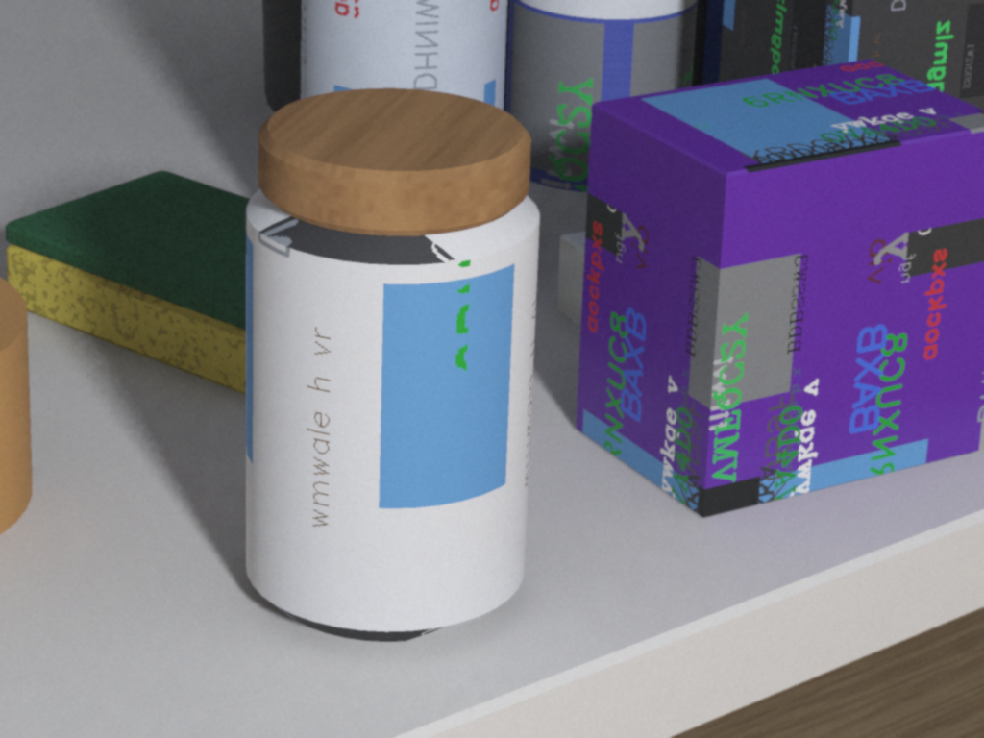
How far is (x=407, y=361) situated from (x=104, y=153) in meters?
0.36

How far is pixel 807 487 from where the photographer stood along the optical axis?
2.527 ft

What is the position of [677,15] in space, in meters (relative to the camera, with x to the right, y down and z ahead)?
(0.057, -0.109, 0.918)

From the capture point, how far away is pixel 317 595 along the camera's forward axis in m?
0.68

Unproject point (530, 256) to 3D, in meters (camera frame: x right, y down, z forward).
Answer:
(0.009, -0.025, 0.670)

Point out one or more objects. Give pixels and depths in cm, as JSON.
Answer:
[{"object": "box", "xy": [783, 282], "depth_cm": 74.1}]

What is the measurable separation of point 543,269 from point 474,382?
248 mm

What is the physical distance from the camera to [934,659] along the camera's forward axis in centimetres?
194.8

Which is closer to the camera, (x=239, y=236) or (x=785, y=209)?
(x=785, y=209)

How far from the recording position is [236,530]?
0.74 m

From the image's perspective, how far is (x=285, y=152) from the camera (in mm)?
654

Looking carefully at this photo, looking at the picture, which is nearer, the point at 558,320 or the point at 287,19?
the point at 558,320

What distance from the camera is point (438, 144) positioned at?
2.167 feet

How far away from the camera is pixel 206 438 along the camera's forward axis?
2.592 ft

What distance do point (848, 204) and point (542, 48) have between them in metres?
0.20

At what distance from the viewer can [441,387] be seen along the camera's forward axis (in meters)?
0.66

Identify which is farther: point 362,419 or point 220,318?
point 220,318

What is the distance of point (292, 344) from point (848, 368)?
16.8 cm
